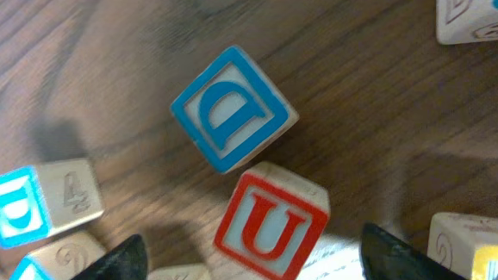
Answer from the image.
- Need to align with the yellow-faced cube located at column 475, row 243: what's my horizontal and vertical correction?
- right: 6.3 cm, up: 1.7 cm
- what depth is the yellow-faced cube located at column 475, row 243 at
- approx. 7.6 cm
